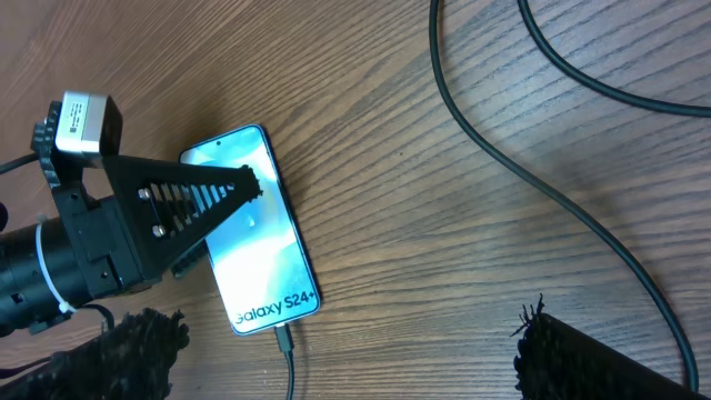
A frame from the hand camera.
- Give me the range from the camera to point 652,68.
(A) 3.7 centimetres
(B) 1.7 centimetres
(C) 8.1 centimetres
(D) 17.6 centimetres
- D
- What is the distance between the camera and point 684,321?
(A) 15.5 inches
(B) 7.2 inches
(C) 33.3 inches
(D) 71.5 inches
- B
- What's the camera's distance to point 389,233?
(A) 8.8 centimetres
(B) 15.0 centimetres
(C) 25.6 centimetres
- C
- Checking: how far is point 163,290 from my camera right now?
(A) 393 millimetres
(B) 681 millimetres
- A
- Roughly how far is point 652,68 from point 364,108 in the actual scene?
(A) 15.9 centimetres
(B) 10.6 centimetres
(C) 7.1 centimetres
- A
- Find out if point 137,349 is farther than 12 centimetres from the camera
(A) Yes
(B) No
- B
